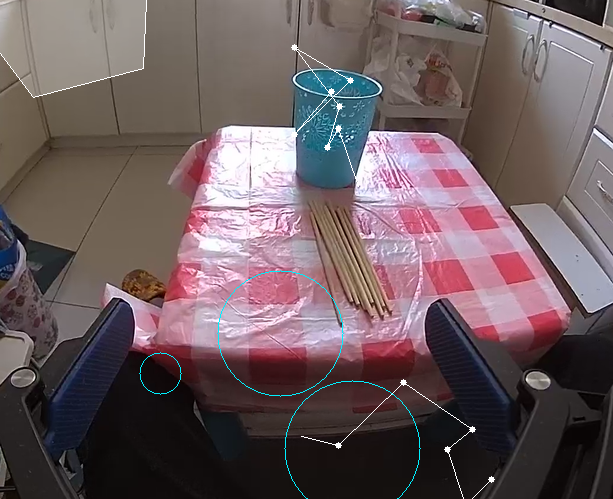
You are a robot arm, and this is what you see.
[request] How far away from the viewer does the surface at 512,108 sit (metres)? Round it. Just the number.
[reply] 1.07
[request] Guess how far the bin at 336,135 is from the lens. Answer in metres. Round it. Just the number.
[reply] 0.49
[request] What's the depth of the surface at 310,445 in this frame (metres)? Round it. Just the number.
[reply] 0.67
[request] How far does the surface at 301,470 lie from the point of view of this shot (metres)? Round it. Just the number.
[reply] 0.62
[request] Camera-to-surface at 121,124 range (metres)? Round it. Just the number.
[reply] 1.32
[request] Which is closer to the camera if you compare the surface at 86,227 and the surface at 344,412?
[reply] surface at 344,412
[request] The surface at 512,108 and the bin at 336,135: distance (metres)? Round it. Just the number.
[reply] 0.96
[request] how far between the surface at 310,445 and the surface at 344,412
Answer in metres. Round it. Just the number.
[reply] 0.35
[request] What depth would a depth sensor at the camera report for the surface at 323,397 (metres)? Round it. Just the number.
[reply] 0.37
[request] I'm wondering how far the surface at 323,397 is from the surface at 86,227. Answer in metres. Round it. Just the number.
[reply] 1.03
